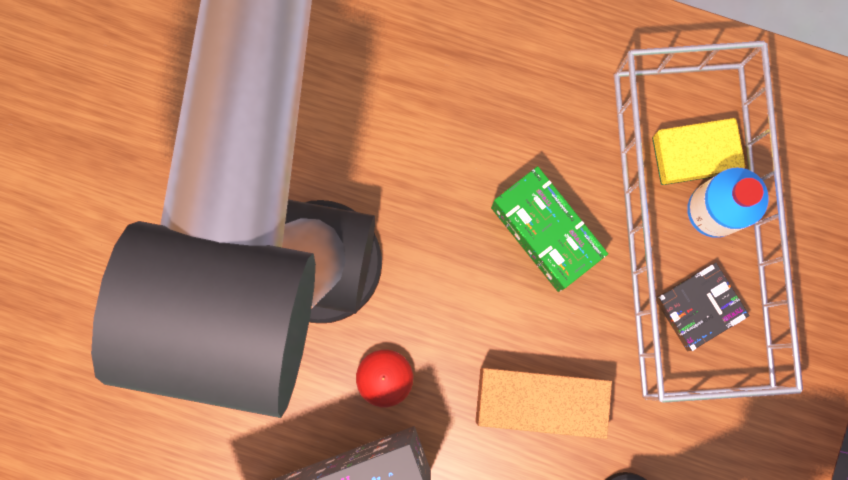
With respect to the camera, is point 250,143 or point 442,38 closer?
point 250,143

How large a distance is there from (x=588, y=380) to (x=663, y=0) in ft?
1.569

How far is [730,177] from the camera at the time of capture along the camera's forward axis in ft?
4.054

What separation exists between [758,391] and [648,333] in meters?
0.156

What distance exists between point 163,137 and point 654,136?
1.928ft

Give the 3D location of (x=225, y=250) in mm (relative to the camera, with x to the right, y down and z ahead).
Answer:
(-126, 7, 716)

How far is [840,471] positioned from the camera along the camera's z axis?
54.13 inches

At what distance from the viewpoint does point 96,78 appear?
4.490ft

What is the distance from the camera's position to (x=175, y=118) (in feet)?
4.471

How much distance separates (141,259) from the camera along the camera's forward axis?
2.298 ft

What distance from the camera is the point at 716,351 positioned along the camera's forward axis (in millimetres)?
1329

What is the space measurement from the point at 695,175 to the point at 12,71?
0.827 m

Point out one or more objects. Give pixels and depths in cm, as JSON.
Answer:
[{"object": "box", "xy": [702, 307], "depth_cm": 130.8}]

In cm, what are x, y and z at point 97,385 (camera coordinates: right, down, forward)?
(-38.4, 17.1, 132.9)

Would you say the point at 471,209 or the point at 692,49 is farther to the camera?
the point at 471,209

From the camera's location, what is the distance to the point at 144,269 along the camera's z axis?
697mm

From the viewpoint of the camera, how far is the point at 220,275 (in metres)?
0.699

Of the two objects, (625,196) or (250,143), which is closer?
(250,143)
